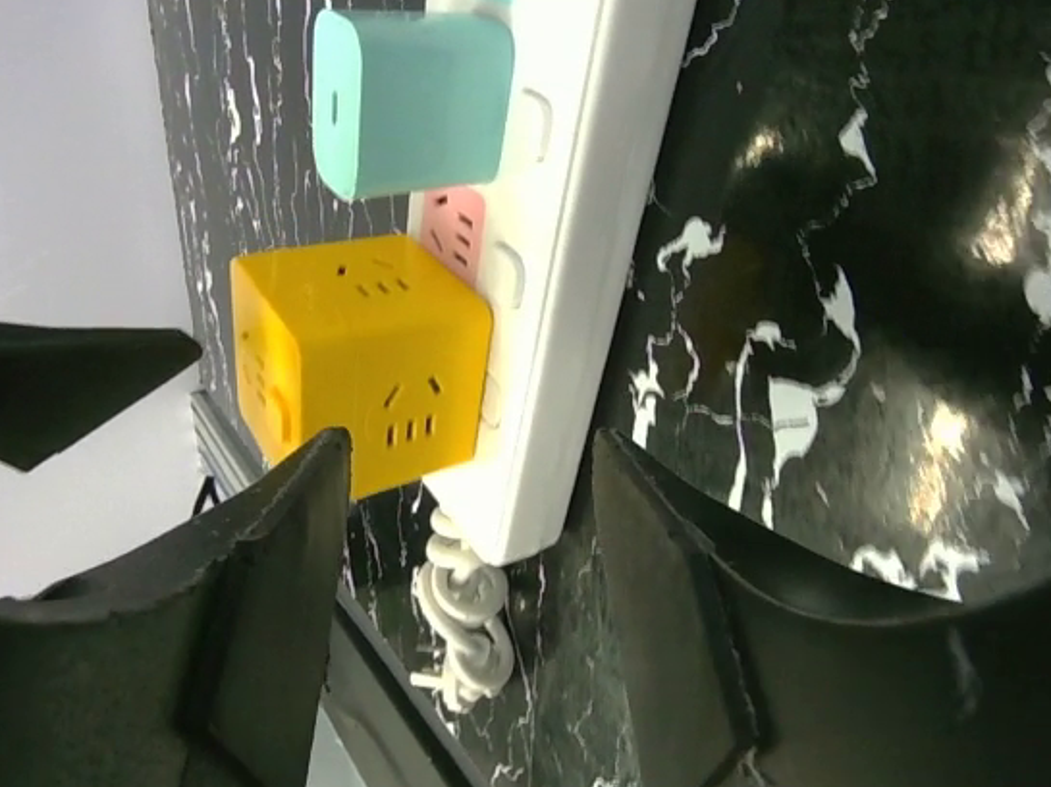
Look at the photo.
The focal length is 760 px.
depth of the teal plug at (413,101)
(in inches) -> The teal plug at (413,101) sits about 7.0 in away.
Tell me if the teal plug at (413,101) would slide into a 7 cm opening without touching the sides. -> yes
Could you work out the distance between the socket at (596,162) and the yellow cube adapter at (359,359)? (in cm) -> Close to 7.8 cm.
